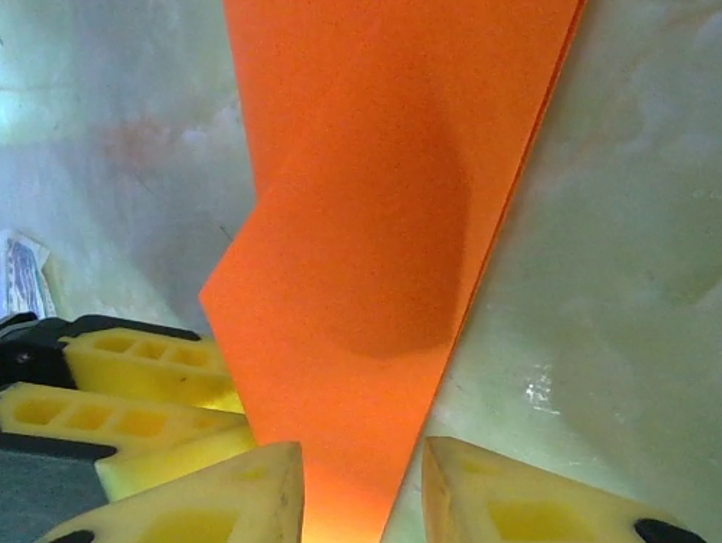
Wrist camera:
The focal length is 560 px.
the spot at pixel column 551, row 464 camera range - 102 millimeters
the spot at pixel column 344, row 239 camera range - 121 millimeters
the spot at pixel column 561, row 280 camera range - 90 millimeters
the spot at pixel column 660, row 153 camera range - 74 millimeters
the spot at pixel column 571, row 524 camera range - 69 millimeters
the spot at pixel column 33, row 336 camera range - 163 millimeters
